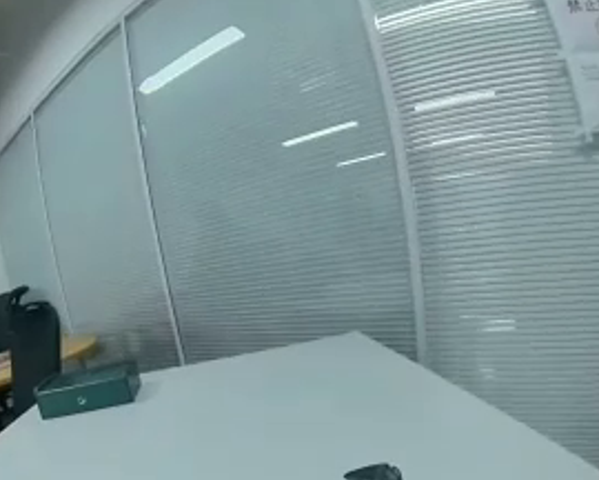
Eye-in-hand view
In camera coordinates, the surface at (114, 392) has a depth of 64.3 centimetres.
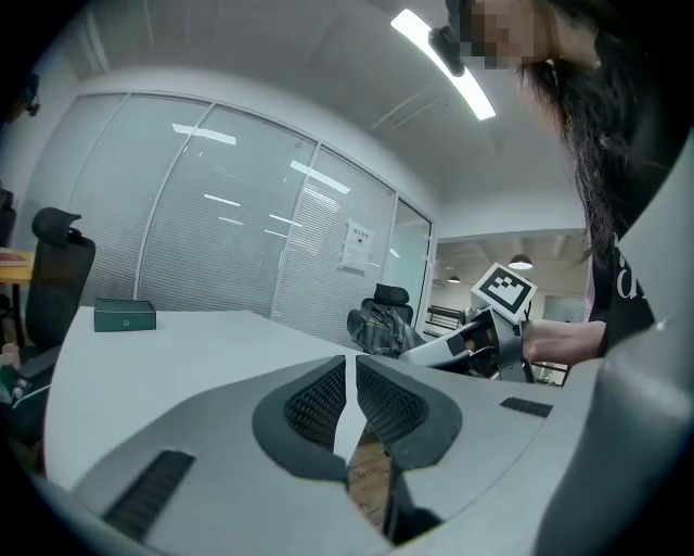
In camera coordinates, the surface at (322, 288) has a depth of 143.4 centimetres.
